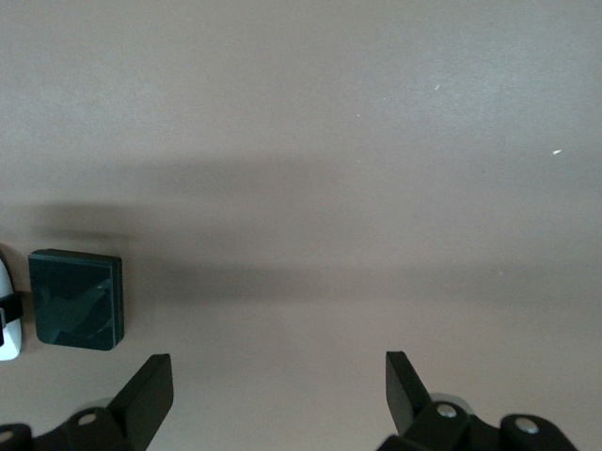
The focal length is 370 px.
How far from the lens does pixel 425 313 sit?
0.30 metres

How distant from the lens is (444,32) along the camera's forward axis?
243 millimetres

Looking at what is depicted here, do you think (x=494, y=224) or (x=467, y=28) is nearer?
(x=467, y=28)

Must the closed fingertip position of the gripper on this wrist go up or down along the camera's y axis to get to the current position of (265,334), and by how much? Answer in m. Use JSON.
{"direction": "down", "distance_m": 0.033}

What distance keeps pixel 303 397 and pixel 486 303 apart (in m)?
0.18

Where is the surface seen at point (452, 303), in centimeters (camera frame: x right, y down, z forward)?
(12.1, 6.2, 29.2)

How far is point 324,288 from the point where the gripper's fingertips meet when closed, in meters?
0.14

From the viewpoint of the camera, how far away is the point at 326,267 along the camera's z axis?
0.961 ft

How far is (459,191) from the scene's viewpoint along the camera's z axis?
26.9cm

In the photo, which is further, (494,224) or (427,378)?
(427,378)

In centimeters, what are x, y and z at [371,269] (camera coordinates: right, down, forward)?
(5.4, 3.4, 29.0)

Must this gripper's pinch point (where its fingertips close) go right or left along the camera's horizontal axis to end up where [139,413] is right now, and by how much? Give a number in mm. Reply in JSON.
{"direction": "left", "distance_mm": 43}

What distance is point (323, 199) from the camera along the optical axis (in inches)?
10.99

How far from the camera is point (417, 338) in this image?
0.30m

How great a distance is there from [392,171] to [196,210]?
0.509 ft

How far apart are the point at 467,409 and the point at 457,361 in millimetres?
47

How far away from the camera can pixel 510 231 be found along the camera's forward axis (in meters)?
0.27

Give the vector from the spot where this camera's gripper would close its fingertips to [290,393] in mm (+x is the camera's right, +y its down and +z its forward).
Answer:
(-1, 90, 163)

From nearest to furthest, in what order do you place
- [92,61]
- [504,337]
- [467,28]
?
1. [467,28]
2. [92,61]
3. [504,337]

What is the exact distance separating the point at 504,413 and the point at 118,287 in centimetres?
35.0

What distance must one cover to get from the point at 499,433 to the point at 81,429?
11.5cm

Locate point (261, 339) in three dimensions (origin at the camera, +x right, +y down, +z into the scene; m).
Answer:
(-0.037, 0.098, 0.315)

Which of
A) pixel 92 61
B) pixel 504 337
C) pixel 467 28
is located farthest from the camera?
pixel 504 337

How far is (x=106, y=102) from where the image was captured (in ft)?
0.89

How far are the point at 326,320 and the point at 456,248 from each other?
0.391 ft

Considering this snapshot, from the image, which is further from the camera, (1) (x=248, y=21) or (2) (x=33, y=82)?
(2) (x=33, y=82)

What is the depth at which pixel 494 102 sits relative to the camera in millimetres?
252
